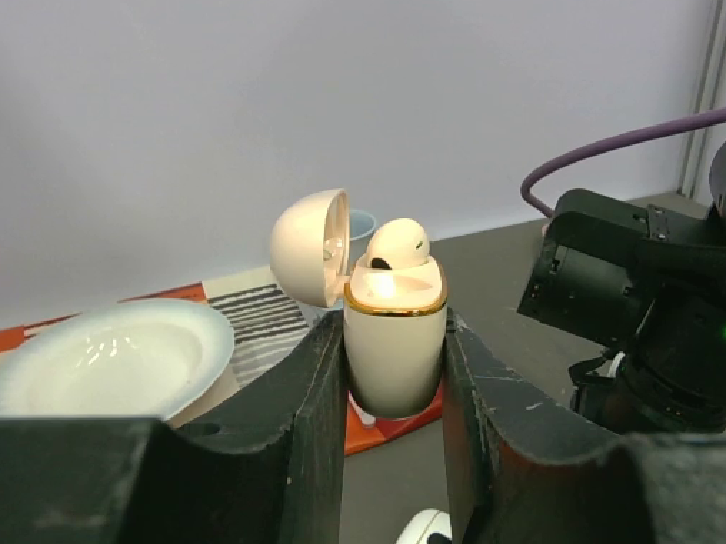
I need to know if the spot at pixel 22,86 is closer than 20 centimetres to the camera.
no
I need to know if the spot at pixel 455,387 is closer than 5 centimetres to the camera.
no
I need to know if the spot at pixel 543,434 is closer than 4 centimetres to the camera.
no
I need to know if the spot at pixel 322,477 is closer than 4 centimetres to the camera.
no
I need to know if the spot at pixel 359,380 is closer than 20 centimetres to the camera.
yes
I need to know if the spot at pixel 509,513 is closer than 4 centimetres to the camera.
no
